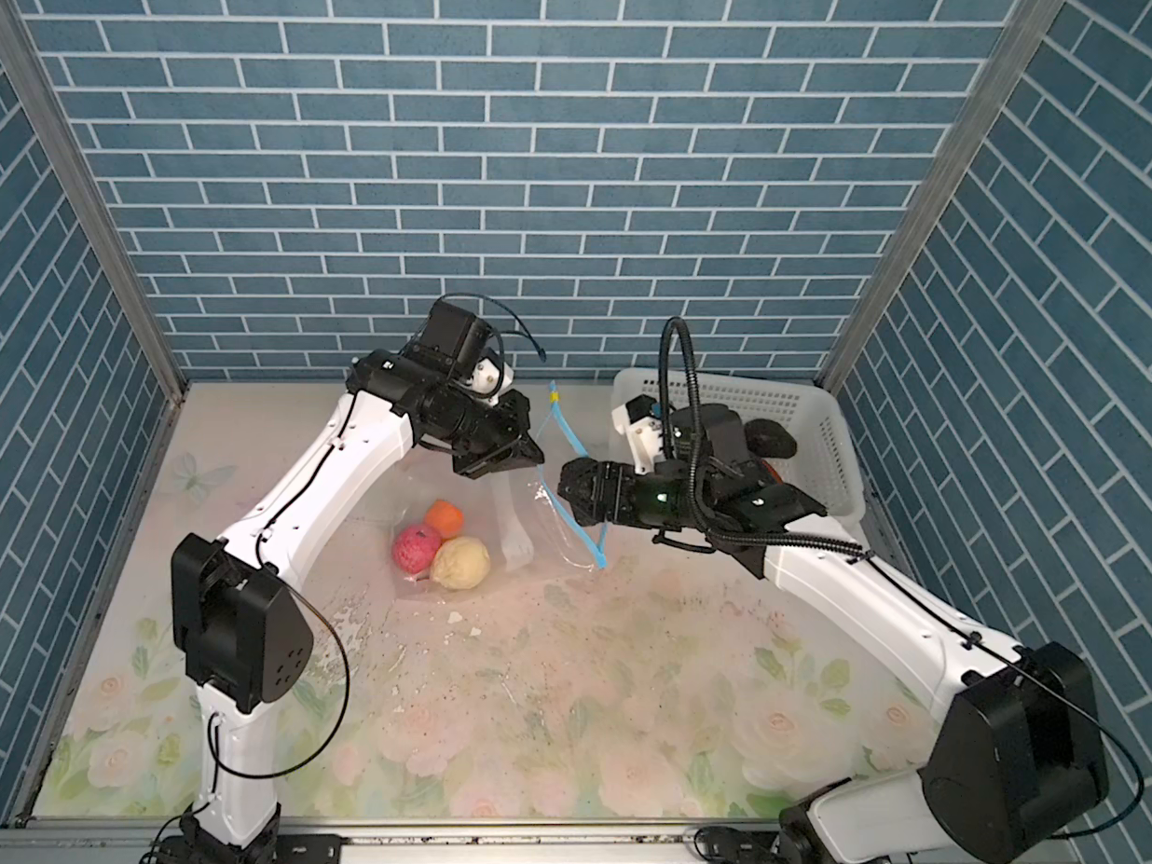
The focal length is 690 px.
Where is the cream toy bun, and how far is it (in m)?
(459, 563), 0.941 m
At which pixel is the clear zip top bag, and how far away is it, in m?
(456, 534), 0.961 m
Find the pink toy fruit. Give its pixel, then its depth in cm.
(414, 549), 94.6 cm
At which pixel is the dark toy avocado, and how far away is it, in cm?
(765, 437), 109.2 cm
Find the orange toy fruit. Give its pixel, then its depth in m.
(448, 521), 0.985 m
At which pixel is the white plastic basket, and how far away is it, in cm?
(828, 473), 103.5 cm
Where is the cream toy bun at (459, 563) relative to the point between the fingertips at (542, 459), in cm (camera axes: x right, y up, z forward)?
-10.3, -14.6, 12.7
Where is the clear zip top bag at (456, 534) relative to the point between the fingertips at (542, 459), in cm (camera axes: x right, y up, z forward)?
-10.7, -10.9, 14.7
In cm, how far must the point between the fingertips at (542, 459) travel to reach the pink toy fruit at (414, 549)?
24.7
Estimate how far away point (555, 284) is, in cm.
110.7
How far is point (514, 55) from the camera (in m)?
0.84
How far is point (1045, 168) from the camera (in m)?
0.80
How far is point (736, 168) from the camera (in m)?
0.95
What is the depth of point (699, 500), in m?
0.64
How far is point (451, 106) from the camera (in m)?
0.89
